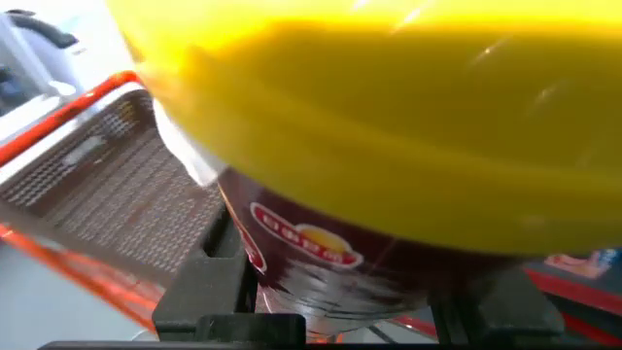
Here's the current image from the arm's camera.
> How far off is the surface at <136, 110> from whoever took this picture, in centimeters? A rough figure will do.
67 cm
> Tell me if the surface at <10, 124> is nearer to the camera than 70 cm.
no
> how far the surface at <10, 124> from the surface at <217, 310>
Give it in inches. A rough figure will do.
67 in
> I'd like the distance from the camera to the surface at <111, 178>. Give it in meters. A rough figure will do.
0.59 m
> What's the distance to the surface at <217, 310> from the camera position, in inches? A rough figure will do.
3 in
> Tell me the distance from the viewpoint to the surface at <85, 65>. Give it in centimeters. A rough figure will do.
152 cm
